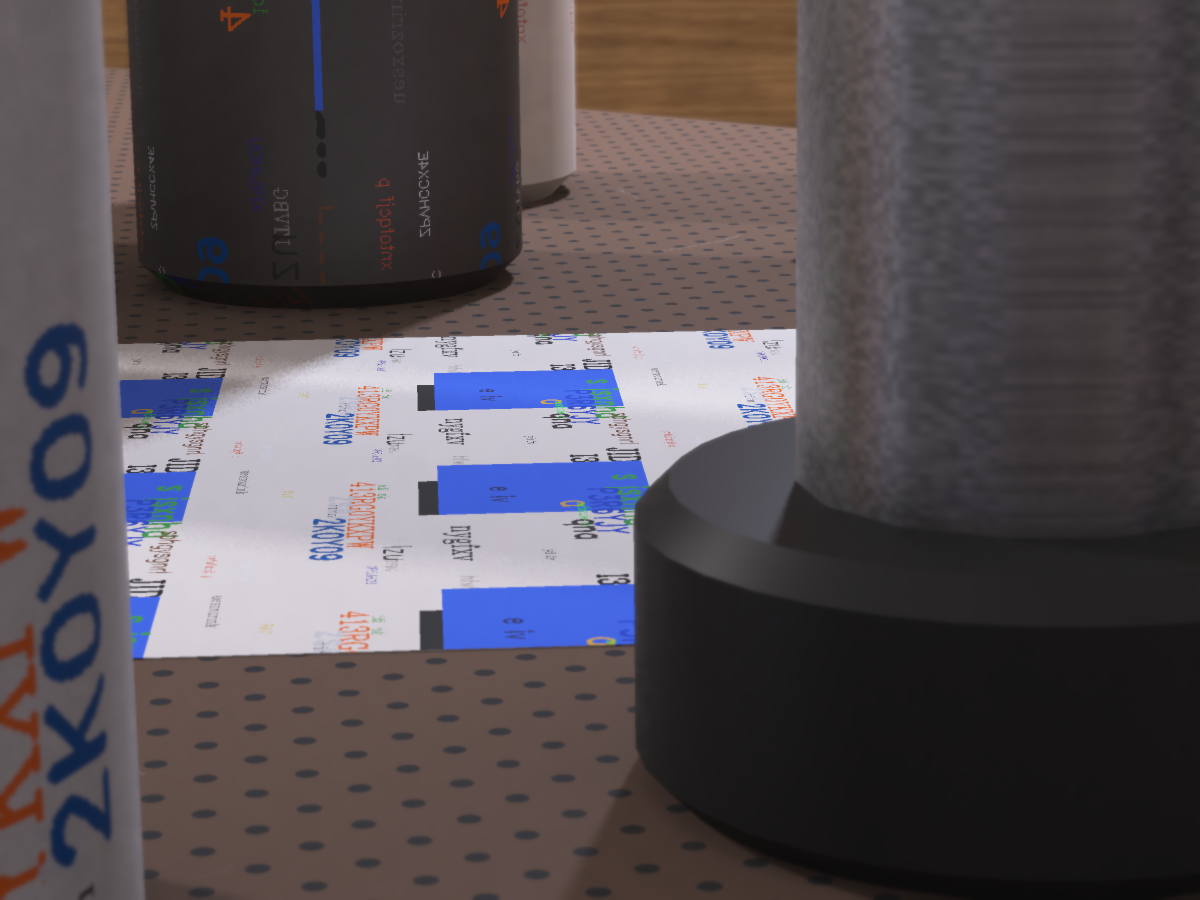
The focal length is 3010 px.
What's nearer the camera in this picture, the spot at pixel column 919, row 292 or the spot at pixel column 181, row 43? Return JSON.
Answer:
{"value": "spot at pixel column 919, row 292"}
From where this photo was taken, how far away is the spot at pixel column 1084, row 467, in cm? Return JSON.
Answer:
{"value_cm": 31.6}
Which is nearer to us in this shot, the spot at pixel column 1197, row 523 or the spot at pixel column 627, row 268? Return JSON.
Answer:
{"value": "spot at pixel column 1197, row 523"}
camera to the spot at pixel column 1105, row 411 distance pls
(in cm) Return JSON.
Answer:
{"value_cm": 31.4}
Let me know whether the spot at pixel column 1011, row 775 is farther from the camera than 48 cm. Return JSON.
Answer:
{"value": false}
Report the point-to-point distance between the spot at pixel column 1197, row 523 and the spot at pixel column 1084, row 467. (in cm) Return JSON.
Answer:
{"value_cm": 1.6}
